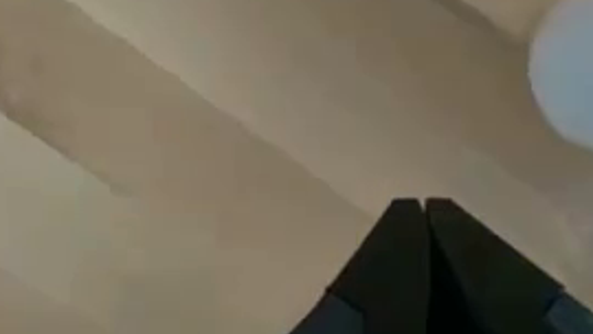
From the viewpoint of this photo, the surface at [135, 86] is 11 inches away.
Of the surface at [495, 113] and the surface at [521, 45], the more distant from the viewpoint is the surface at [495, 113].
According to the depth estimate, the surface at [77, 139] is 11 inches from the camera.
